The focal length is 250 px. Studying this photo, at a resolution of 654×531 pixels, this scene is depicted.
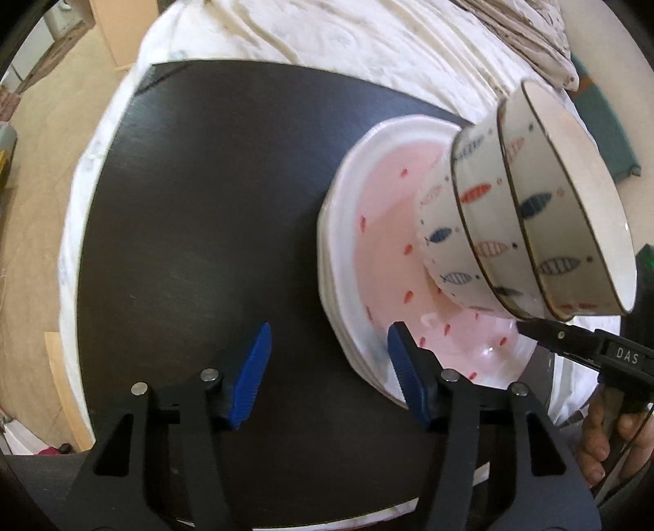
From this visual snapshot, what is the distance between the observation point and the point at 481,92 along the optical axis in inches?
10.18

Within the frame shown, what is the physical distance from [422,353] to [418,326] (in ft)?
0.15

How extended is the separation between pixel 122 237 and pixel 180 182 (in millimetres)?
53

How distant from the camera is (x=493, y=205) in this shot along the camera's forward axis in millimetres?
73

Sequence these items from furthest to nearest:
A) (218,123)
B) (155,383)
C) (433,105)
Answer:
(433,105), (218,123), (155,383)

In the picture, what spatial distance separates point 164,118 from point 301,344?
0.19 m

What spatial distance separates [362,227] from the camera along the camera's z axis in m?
0.12

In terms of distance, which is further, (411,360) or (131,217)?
(131,217)

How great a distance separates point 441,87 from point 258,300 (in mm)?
308

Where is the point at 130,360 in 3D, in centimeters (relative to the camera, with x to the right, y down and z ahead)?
(-12.4, 6.1, 11.2)

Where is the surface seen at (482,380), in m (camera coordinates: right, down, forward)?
(0.106, 0.081, 0.136)

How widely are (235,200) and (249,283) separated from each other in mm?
52

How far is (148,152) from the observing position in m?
0.13

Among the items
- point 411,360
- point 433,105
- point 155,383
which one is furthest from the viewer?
point 433,105

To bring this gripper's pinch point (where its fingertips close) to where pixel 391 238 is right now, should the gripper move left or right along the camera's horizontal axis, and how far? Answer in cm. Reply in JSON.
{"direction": "right", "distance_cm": 3.4}

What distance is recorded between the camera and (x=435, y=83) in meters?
0.23

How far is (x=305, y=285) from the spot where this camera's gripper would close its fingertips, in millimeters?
32

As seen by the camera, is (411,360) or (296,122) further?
(296,122)

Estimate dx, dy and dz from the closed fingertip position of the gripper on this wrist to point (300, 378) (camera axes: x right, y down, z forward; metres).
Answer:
(-0.017, 0.036, 0.010)

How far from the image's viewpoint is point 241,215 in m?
0.14

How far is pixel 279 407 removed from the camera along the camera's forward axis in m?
0.13

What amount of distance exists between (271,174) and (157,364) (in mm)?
141

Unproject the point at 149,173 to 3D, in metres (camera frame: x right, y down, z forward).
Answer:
(-0.121, -0.060, 0.130)

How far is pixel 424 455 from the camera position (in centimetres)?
15.5

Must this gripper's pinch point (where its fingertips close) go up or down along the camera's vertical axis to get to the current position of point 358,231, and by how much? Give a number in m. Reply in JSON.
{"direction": "up", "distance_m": 0.050}

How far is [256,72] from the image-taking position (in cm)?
16.3

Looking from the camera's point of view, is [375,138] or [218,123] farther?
[218,123]
